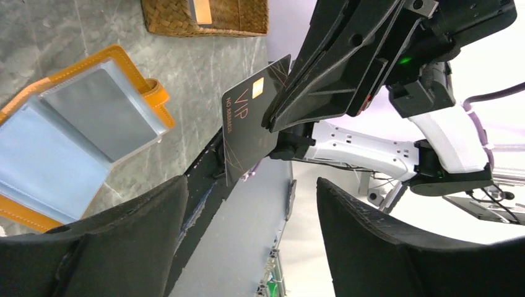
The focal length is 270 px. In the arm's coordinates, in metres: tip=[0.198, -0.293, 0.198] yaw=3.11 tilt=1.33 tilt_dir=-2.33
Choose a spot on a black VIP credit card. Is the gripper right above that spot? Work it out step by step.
Black VIP credit card: at (250, 142)
Spot straight below the gripper: (46, 164)
Gap right in the image: about 0.030 m
Gap up in the image: about 0.020 m
Image right, in the arm's axes = (cos(yaw), sin(yaw)) = (cos(3.11), sin(3.11)) = (-1.000, 0.032)
Image up, in the arm's axes = (-sin(yaw), cos(yaw)) = (-0.032, -1.000)
Move = gap right * image right + gap up * image up = 0.030 * (-1.000, 0.032) + 0.020 * (-0.032, -1.000) = (-0.031, -0.019) m
Target = tip + move = (0.198, -0.293) + (-0.031, -0.019) = (0.167, -0.312) m
Length of the move = sqrt((-0.031)^2 + (-0.019)^2) = 0.036 m
Lined up (within 0.02 m)? 0.036 >= 0.02, so no
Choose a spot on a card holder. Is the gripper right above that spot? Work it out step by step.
Card holder: at (88, 116)
Spot straight below the gripper: (46, 164)
Gap right in the image: about 0.025 m
Gap up in the image: about 0.039 m
Image right, in the arm's axes = (cos(yaw), sin(yaw)) = (cos(3.11), sin(3.11)) = (-1.000, 0.032)
Image up, in the arm's axes = (-sin(yaw), cos(yaw)) = (-0.032, -1.000)
Move = gap right * image right + gap up * image up = 0.025 * (-1.000, 0.032) + 0.039 * (-0.032, -1.000) = (-0.026, -0.038) m
Target = tip + move = (0.198, -0.293) + (-0.026, -0.038) = (0.172, -0.331) m
Length of the move = sqrt((-0.026)^2 + (-0.038)^2) = 0.046 m
Lined up (within 0.02 m)? 0.046 >= 0.02, so no
